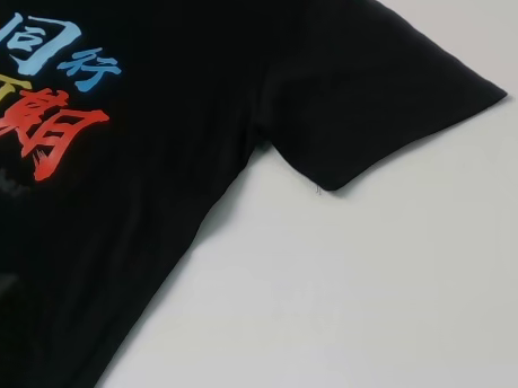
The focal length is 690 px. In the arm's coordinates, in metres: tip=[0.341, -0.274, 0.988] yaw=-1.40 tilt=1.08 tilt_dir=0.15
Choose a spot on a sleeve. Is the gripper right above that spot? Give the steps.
Sleeve: pixel (385, 95)
Going straight down, the gripper lands: below the image
Gap right in the image ≈ 0.098 m
Gap up in the image ≈ 0.267 m
Image right, in the arm's axes = (cos(yaw), sin(yaw)) = (cos(-1.40), sin(-1.40)) = (0.170, -0.985)
Image up, in the arm's axes = (-sin(yaw), cos(yaw)) = (0.985, 0.170)
Move = gap right · image right + gap up · image up = 0.098 · (0.170, -0.985) + 0.267 · (0.985, 0.170) = (0.280, -0.051) m
Goal = tip + move = (0.341, -0.274) + (0.280, -0.051) = (0.621, -0.325) m
Length of the move = √(0.280² + (-0.051)²) = 0.285 m
Lined up (within 0.02 m)? 0.285 ≥ 0.02, so no
